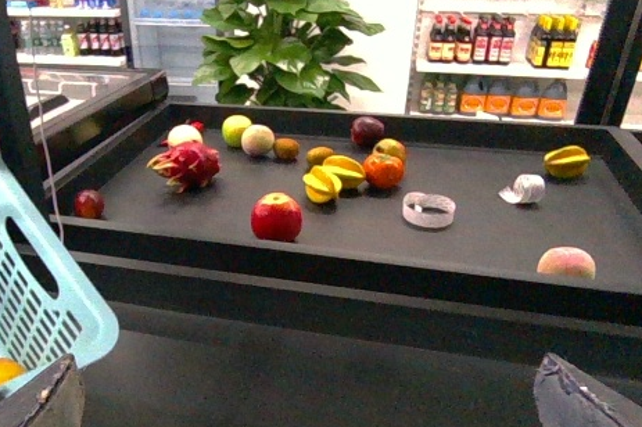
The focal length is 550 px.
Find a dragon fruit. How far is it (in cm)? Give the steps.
Pixel: (190, 164)
Edges: (169, 149), (210, 182)
Size in pixels = √((210 - 169)² + (182 - 149)²) = 53 px
Actual size ≈ 11.1 cm
Depth = focal length · actual size / size in pixels = 550 · 11.1 / 53 = 115.2 cm
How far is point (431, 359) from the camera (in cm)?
72.9
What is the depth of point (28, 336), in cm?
55.8
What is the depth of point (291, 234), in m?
0.990
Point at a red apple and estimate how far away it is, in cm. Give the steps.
Pixel: (276, 216)
Edges: (251, 216), (301, 216)
Size in pixels = 301 - 251 = 50 px
Actual size ≈ 8.9 cm
Depth = focal length · actual size / size in pixels = 550 · 8.9 / 50 = 97.9 cm
